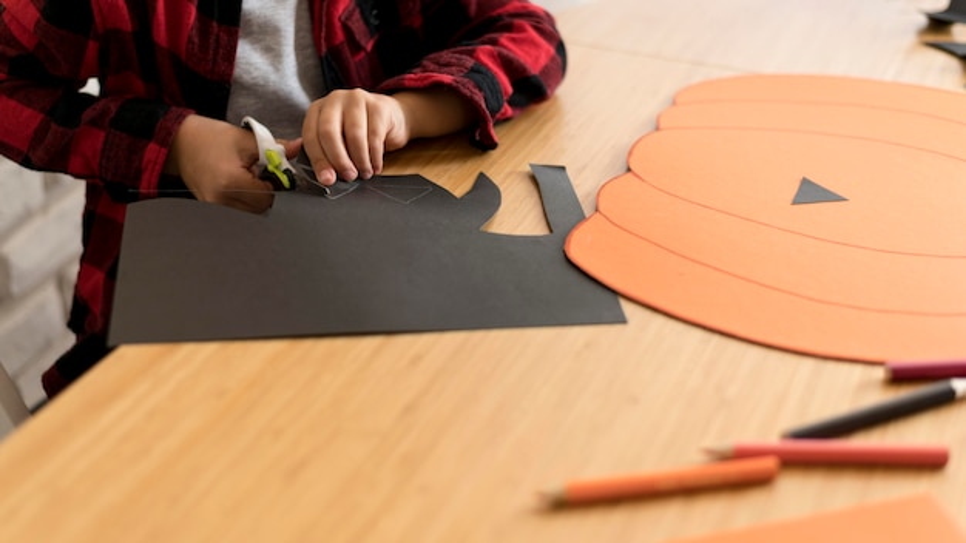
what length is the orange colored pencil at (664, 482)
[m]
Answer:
around 0.113 metres
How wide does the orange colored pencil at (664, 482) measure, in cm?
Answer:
around 0.9 centimetres
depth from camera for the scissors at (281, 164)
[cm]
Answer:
around 83.4 centimetres
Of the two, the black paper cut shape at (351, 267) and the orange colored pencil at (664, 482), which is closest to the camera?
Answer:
the orange colored pencil
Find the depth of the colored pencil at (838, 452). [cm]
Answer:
around 65.5 centimetres
